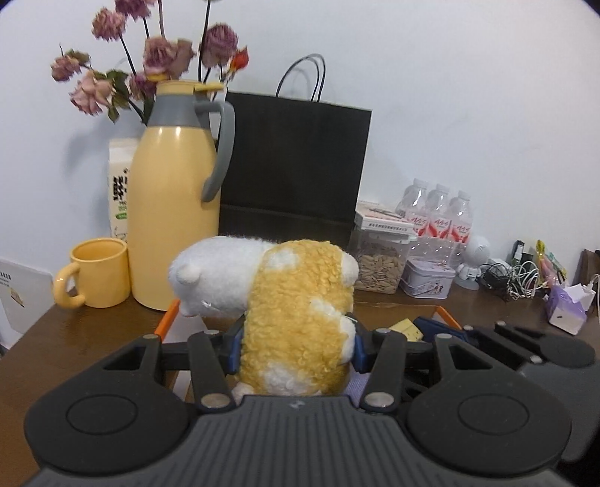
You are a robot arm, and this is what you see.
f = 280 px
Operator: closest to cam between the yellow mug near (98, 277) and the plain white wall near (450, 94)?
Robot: yellow mug
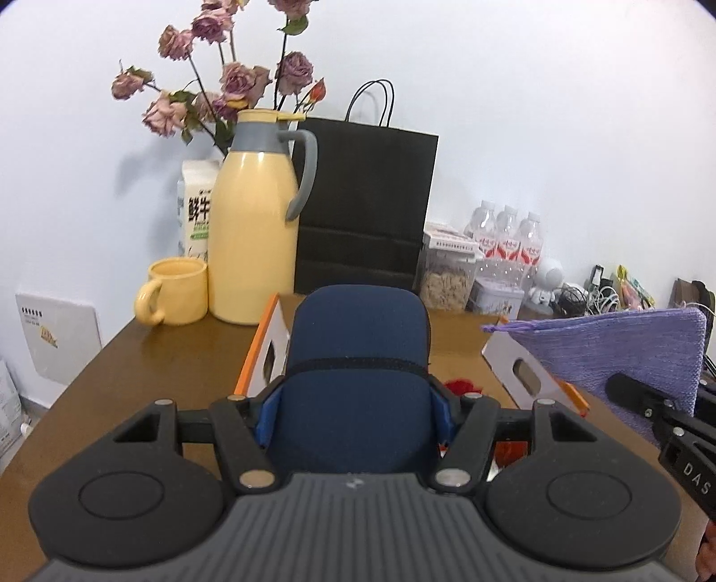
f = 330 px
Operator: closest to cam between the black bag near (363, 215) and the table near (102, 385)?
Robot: table
